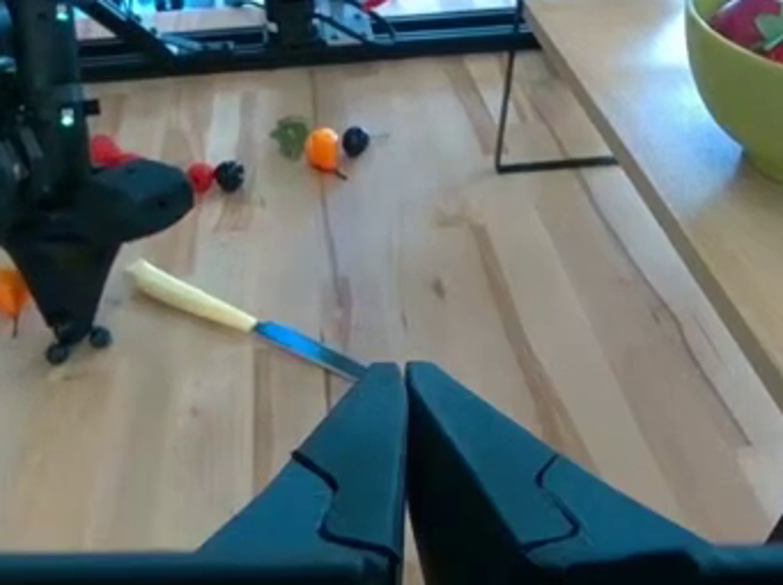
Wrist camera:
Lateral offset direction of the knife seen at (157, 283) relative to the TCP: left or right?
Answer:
Left.
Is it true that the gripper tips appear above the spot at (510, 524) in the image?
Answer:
Yes.
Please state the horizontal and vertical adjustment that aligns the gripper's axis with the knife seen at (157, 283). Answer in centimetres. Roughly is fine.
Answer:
Left: 14 centimetres / down: 13 centimetres.
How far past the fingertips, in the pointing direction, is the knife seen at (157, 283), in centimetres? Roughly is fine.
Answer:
38 centimetres.
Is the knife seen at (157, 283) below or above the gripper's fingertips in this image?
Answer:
Above.
